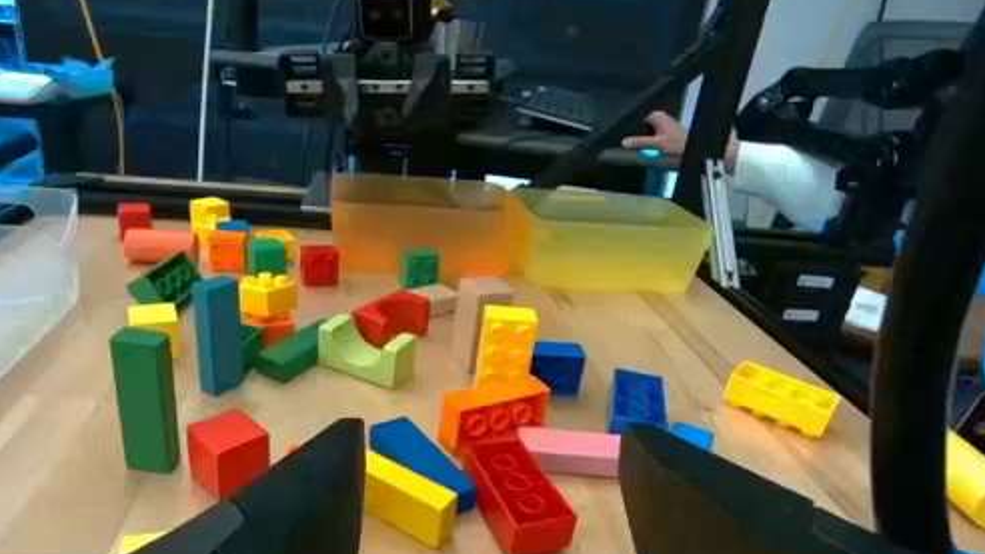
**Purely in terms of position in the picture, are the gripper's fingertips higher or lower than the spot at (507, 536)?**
In the picture, the gripper's fingertips appear higher than the spot at (507, 536).

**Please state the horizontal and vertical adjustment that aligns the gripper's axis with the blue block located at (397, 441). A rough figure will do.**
In the end effector's frame, pointing the fingers straight at the blue block located at (397, 441) calls for a shift of 2 centimeters left and 12 centimeters down.

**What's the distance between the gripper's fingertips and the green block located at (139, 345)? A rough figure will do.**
The fingertips are 24 centimeters from the green block located at (139, 345).

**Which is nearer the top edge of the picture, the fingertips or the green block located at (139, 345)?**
The green block located at (139, 345) is nearer the top of the picture than the fingertips.

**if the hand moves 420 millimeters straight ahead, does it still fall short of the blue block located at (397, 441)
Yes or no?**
No.

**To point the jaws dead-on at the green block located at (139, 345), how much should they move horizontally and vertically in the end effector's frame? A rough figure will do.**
The alignment correction needed for the green block located at (139, 345) in the gripper frame is 14 centimeters left and 5 centimeters down.

